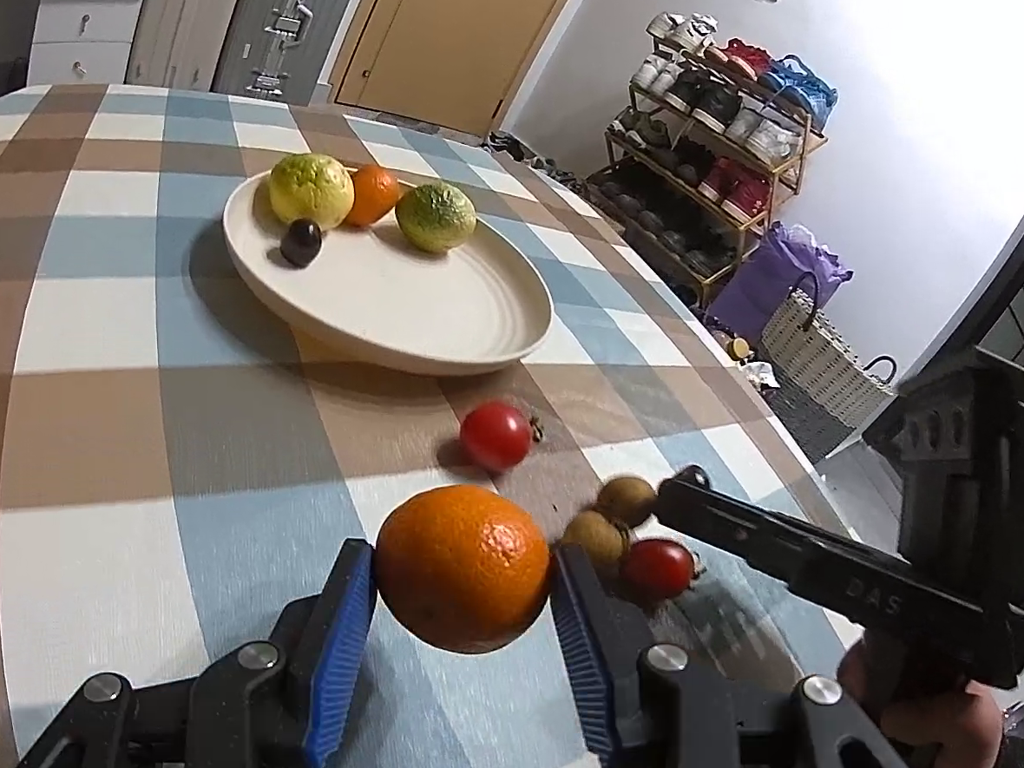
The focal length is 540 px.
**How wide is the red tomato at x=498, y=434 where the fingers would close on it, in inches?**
1.2 in.

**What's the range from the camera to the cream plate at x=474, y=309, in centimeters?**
32.2 cm.

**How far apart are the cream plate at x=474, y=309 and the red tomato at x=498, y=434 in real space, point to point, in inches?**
4.9 in.

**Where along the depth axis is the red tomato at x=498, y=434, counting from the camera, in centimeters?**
22.1 cm.

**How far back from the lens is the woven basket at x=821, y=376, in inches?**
38.8 in.

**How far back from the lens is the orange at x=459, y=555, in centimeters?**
11.3 cm.

